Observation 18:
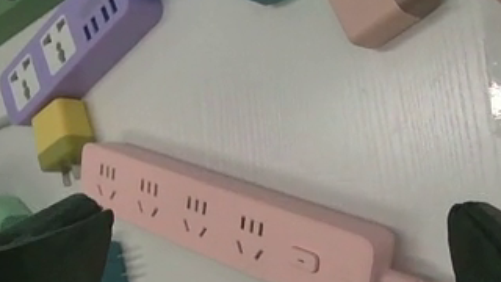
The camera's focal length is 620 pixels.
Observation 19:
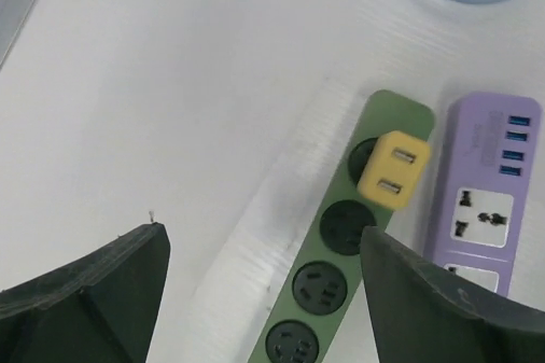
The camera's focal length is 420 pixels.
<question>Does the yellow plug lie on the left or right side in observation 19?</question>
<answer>right</answer>
